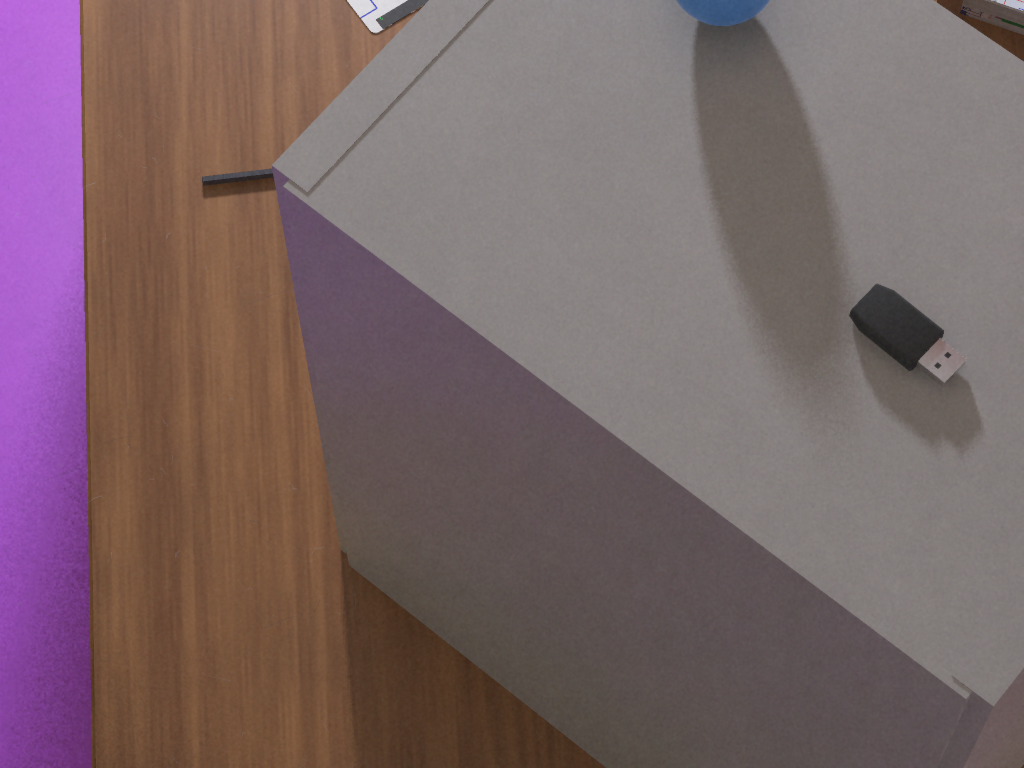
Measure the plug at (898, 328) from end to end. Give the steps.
True size ≈ 4.1 cm
Edges: (862, 299), (955, 373)
Apparent size = sqrt((955 - 862)^2 + (373 - 299)^2) = 119 px
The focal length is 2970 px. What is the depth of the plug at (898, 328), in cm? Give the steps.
Depth = focal length * true size / apparent size = 2970 * 4.1 / 119 = 102.3 cm
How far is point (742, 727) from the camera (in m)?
1.171
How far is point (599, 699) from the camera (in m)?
1.287
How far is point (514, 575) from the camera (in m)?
1.228
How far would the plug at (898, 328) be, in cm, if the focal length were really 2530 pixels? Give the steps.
Depth = focal length * true size / apparent size = 2530 * 4.1 / 119 = 87.2 cm
